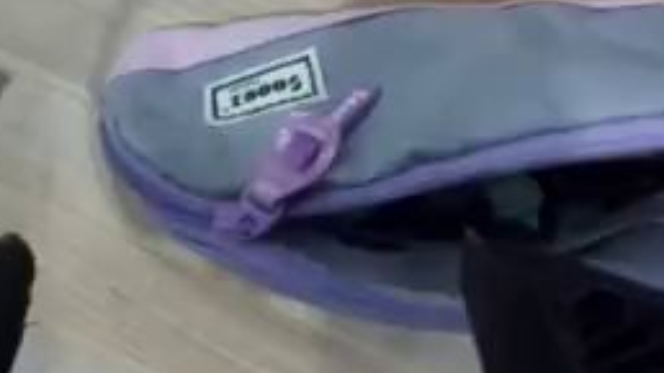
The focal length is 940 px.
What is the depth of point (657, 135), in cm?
25.1
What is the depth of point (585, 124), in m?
0.253
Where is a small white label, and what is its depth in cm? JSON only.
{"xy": [284, 83], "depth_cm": 29.8}
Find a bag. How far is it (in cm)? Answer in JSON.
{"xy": [341, 140], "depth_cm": 27.0}
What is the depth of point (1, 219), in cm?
37.2
